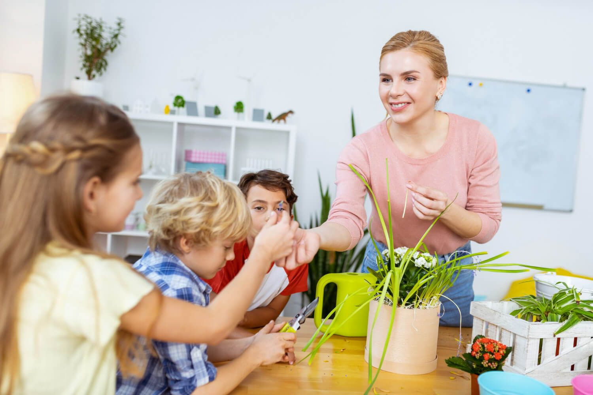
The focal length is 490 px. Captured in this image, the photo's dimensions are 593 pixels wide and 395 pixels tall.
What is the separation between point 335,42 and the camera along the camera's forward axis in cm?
377

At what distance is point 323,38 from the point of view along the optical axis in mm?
3766

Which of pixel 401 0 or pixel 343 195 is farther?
pixel 401 0

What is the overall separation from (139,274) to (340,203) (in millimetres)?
926

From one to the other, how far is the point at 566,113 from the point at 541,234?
985mm

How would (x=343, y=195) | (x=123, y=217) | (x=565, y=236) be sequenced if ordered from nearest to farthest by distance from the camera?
(x=123, y=217) < (x=343, y=195) < (x=565, y=236)

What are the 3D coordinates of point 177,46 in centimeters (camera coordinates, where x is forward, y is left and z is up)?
(369, 89, 113)

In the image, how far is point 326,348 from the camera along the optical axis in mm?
1413

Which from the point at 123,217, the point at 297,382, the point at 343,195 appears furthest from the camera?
the point at 343,195

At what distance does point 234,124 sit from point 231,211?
235 centimetres

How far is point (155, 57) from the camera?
368cm

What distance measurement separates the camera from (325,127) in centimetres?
382

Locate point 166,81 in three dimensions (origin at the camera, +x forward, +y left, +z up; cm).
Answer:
(371, 98, 88)

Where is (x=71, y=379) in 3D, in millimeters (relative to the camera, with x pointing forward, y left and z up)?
(848, 387, -313)

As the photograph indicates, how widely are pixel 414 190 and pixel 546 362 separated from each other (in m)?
0.55

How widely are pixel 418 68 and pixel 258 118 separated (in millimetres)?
2021

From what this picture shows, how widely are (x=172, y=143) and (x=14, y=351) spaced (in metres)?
2.84

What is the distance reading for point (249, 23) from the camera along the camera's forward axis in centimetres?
372

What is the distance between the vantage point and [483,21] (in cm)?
385

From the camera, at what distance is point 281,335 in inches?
50.1

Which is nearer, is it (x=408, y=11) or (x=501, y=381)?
(x=501, y=381)

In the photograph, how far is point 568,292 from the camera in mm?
1314

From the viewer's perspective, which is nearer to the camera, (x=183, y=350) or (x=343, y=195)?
(x=183, y=350)
